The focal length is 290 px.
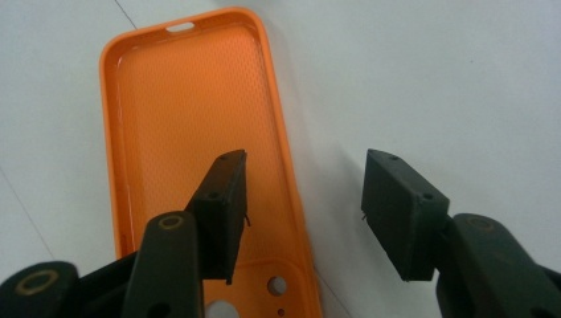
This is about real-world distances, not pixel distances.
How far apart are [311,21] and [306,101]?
3.7cm

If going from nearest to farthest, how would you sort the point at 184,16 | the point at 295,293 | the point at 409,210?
1. the point at 409,210
2. the point at 295,293
3. the point at 184,16

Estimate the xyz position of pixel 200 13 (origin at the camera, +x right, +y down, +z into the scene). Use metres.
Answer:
(-0.037, -0.068, 0.135)

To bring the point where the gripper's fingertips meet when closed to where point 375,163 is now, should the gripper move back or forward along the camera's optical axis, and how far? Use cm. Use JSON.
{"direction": "back", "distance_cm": 2.6}

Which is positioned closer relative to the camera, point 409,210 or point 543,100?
point 409,210

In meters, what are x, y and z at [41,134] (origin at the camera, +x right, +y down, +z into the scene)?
(-0.115, -0.012, 0.138)

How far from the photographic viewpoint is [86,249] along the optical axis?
13.0 cm

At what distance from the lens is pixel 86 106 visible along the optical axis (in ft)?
0.45

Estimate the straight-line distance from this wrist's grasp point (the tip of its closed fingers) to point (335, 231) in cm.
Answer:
2.8

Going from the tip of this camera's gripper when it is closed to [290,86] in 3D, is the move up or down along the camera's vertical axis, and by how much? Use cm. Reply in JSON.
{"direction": "up", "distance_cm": 3.8}

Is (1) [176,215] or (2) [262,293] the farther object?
(2) [262,293]

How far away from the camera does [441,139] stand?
4.65 inches

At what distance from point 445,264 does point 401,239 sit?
0.01 meters

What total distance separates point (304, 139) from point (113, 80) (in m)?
0.09

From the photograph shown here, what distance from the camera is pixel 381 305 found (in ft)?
0.37

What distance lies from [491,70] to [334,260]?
10.2 cm

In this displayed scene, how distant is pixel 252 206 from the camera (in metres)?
0.12

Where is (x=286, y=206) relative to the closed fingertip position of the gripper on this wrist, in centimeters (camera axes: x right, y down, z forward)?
(-0.6, 1.3, 0.7)

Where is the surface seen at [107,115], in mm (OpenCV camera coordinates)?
(-76, -19, 126)

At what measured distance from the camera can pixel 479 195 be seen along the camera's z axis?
0.12 m

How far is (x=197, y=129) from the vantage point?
0.13m

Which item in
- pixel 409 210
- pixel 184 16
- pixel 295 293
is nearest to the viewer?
pixel 409 210

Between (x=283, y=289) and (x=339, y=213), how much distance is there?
38mm

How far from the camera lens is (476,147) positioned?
0.382 ft

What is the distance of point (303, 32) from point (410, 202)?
93 mm

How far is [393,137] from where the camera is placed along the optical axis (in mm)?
120
